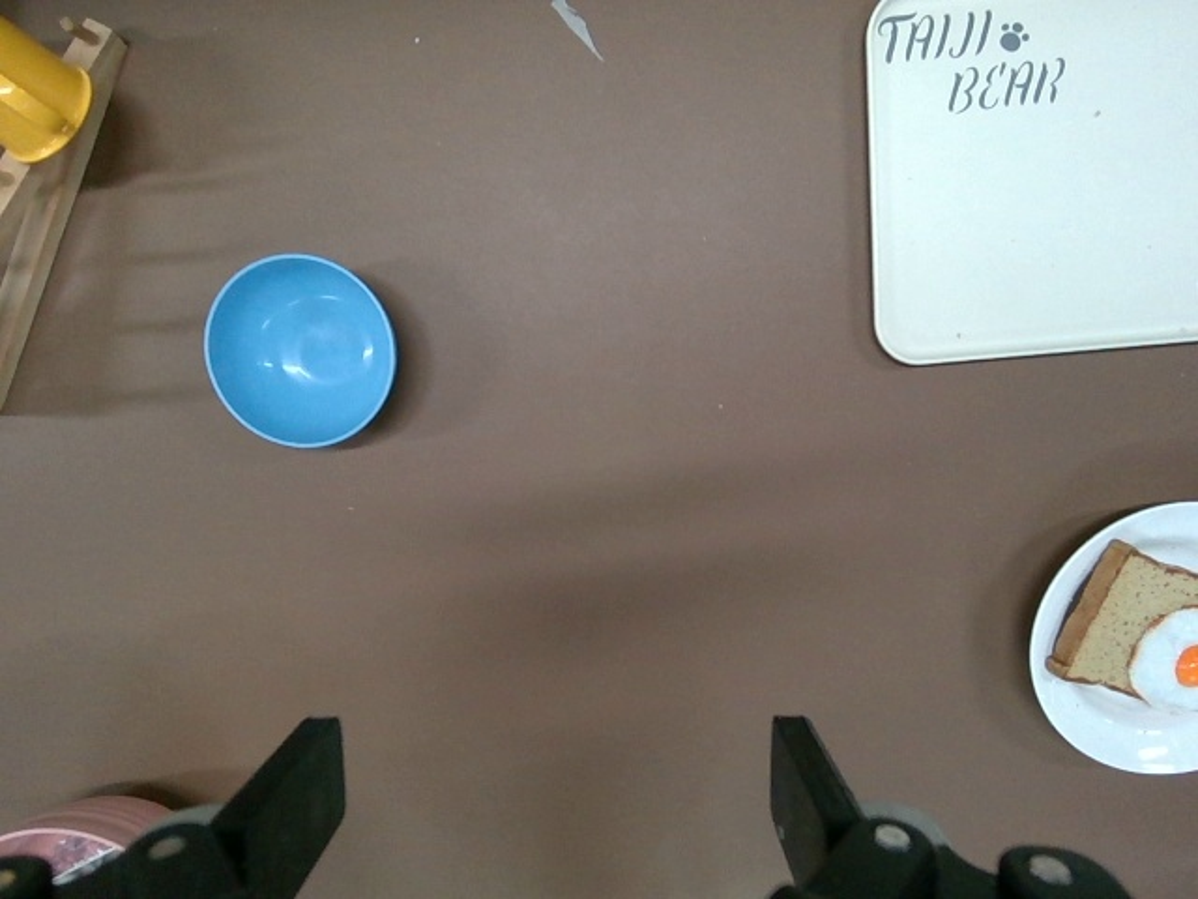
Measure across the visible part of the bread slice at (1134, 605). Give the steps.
Physical size ≈ 10.3 cm
Endpoints: (1092, 682), (1159, 562)
Size in the image = √((1159 - 1092)² + (682 - 562)²) = 137 px
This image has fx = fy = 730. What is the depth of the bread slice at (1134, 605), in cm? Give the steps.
Distance from the camera = focal length × physical size / size in the image = 730 × 10.3 / 137 = 54.9 cm
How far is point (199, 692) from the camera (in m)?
0.60
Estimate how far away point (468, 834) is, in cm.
62.0
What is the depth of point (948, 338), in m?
0.55
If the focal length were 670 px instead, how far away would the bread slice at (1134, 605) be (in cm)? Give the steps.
Distance from the camera = focal length × physical size / size in the image = 670 × 10.3 / 137 = 50.4 cm
